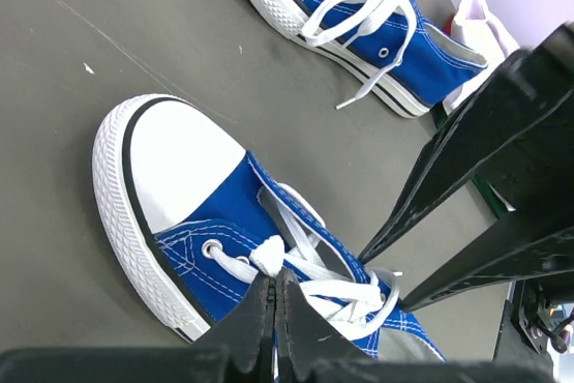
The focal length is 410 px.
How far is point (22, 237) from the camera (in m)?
0.17
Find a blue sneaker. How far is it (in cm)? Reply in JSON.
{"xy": [365, 24], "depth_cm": 29.9}
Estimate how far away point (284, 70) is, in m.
0.31
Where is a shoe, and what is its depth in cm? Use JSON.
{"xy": [198, 221], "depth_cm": 17.9}
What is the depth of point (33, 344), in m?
0.16
